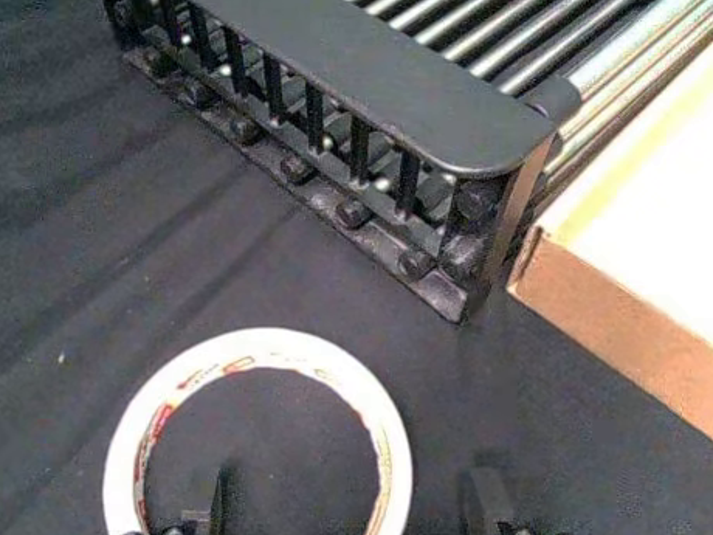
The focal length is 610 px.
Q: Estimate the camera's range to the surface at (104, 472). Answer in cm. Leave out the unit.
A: 18.5
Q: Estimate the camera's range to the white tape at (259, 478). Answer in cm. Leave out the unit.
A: 18.6
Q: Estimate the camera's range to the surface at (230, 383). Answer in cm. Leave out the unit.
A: 20.4
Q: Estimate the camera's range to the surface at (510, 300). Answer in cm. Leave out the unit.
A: 22.4
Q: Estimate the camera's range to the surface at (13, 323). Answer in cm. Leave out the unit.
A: 21.6
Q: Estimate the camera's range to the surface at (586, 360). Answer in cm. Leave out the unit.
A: 21.1
